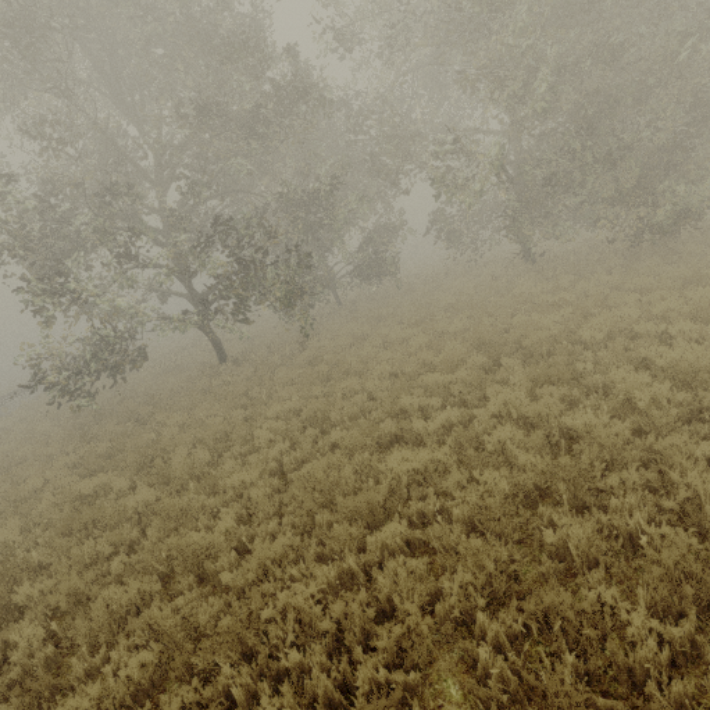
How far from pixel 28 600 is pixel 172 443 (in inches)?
175

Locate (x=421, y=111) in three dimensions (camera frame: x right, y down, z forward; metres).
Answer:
(3.12, -11.33, 20.46)

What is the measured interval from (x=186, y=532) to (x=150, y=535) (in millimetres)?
741

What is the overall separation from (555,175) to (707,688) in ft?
44.2

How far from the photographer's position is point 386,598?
4726mm

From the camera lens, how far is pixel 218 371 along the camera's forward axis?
1744 cm

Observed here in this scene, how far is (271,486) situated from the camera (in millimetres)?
7736

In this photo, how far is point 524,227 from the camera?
17.0 m

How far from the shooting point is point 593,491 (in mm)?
5337

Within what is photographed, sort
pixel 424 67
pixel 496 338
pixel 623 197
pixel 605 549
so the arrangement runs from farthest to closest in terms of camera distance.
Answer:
pixel 424 67 > pixel 623 197 > pixel 496 338 > pixel 605 549

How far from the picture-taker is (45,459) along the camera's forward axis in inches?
543

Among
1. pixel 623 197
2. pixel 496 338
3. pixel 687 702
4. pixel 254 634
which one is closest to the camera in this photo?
pixel 687 702

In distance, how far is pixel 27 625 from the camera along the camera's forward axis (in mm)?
5938

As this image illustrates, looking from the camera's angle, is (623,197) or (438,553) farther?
(623,197)

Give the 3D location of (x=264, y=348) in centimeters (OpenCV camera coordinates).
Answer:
(-425, -34, 2102)

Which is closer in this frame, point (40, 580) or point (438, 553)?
point (438, 553)

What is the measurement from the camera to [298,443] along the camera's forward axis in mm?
9254

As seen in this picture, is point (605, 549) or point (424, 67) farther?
point (424, 67)

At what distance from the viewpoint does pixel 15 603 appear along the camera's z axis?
6.60 metres

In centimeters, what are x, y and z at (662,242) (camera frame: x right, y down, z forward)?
(1112, -408, 1597)

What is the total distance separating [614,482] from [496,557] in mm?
1647

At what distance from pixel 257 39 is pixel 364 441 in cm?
1322

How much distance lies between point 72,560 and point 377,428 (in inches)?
205
